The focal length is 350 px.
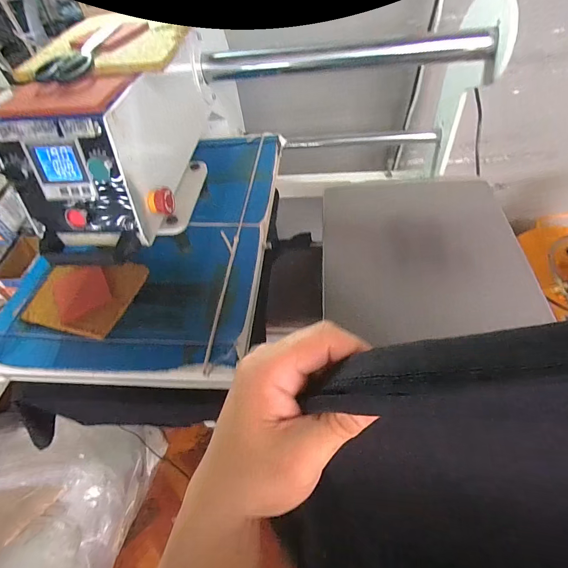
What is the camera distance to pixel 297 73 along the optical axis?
788mm

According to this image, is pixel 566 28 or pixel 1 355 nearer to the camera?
pixel 1 355

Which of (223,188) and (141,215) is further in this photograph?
(223,188)

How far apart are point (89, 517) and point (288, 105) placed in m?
1.27

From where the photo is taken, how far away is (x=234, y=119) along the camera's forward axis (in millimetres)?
939

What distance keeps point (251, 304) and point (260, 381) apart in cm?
36.3

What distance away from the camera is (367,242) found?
761 millimetres

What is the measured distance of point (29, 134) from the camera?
40.1 centimetres

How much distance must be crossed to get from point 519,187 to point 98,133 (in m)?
1.35

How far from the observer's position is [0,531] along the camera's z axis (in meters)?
0.96

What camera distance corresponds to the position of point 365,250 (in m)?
0.74

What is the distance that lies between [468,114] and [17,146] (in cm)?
109.6

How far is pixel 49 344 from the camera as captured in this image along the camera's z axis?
50.0 cm

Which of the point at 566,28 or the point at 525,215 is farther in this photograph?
the point at 525,215

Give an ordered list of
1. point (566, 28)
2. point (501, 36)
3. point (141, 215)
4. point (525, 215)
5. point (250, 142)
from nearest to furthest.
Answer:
point (141, 215) < point (501, 36) < point (250, 142) < point (566, 28) < point (525, 215)

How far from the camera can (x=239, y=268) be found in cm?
56.1

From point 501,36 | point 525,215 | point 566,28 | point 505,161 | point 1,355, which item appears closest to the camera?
point 1,355

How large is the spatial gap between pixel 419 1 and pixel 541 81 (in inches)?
17.26

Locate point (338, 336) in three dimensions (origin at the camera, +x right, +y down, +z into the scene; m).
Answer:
(0.028, 0.027, 0.178)

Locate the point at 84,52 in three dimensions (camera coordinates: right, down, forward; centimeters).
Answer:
(-26.2, -30.4, 45.7)

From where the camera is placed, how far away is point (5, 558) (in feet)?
3.05

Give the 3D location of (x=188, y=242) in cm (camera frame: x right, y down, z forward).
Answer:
(-16.0, -7.0, 58.3)

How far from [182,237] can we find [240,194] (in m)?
0.19
